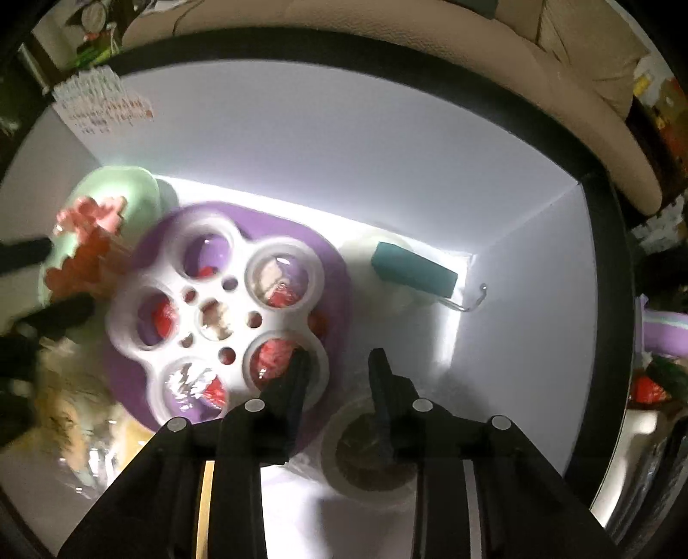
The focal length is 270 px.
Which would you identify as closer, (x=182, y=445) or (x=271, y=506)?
(x=182, y=445)

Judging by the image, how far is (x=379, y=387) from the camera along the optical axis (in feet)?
0.302

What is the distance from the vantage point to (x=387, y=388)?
0.294ft

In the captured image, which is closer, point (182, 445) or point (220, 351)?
point (182, 445)

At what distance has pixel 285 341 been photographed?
0.416ft

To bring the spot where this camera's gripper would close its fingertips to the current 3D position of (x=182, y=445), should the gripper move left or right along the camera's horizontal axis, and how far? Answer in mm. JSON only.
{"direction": "left", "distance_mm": 47}

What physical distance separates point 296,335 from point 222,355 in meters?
0.043

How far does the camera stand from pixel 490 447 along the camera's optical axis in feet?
0.186

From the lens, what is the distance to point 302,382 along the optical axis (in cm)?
9.8

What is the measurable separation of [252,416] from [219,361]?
62mm

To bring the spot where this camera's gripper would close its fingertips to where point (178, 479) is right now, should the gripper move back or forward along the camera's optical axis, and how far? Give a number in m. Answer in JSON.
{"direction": "back", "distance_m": 0.083}

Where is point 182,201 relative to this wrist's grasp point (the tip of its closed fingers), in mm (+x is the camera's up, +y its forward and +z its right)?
(109, 63, -136)

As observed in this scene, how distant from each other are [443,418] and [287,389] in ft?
0.180

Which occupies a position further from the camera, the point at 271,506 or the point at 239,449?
the point at 271,506

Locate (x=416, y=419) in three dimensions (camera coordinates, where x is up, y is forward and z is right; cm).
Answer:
(-4.2, 7.2, 2.4)

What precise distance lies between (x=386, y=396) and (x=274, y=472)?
139mm

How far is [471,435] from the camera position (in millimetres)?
65

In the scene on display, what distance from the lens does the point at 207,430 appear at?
0.068m

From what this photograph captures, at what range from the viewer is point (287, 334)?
12.7cm

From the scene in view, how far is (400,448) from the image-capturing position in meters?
0.065

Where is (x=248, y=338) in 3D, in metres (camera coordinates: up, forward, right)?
(-0.027, 0.126, -0.045)

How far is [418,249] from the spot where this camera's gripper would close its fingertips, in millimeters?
114

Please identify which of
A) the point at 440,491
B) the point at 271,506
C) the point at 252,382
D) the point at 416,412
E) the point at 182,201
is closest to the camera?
the point at 440,491

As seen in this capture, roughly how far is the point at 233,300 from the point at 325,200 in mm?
99

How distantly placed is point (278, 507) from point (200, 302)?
16.7cm

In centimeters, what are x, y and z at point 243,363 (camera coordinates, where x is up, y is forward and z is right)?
(-3.9, 12.3, -4.7)

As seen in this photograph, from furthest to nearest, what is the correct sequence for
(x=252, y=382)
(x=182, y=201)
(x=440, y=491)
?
(x=182, y=201) > (x=252, y=382) > (x=440, y=491)
